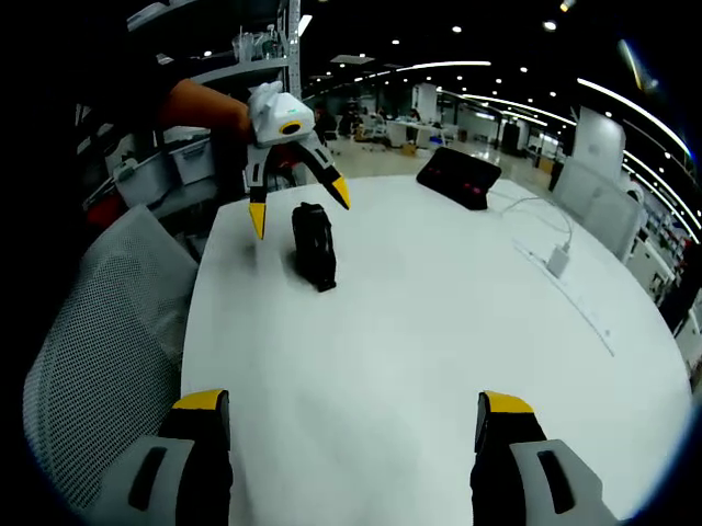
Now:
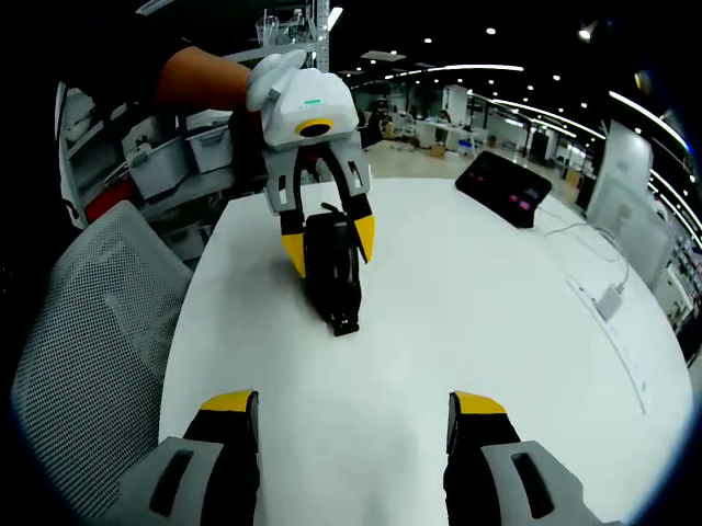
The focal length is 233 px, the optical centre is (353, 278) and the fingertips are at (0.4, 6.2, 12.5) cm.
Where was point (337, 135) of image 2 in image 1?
[304, 134]
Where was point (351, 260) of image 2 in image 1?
[327, 236]
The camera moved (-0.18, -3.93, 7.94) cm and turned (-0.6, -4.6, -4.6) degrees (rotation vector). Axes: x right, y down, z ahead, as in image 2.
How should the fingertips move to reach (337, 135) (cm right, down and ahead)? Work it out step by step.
Match in image 1: (304, 134)
Lens distortion: too large to triangulate
Depth ~ 17.2 cm
Right of the camera ~ -1.4 cm
Down from the camera ~ -12.3 cm
From the fingertips = (right, down, depth) - fingertips = (-1.4, -12.3, 17.2) - (0.4, 6.2, 12.5) = (-1.8, -18.5, 4.7) cm
If I closed now, would that point be between the fingertips? no
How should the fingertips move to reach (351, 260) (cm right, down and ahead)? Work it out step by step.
Match in image 1: (327, 236)
Lens distortion: small
Corrected for the turn = (327, 236) rotated by (0.6, 4.6, 4.6) degrees = (349, 233)
Parallax in y = 233 - 260 = -27 px
Pixels from centre = 233 - 278 = -45 px
Depth = (focal length * move down - pixels from centre * move ahead) / parallax = (233 * (-3.93) - (-45) * 7.94) / (-27) = (-915.69 - (-357.3)) / (-27) = -558.39 / (-27) = 20.7 cm
Right of the camera = (x - centre x) * depth / focal length = (351 - 353) * 20.7 / 233 = -0.2 cm
Down from the camera = (y - centre y) * depth / focal length = (260 - 278) * 20.7 / 233 = -1.6 cm
From the fingertips = (right, down, depth) - fingertips = (-0.2, -1.6, 20.7) - (0.4, 6.2, 12.5) = (-0.6, -7.8, 8.2) cm
If I closed now, would that point be between the fingertips? no
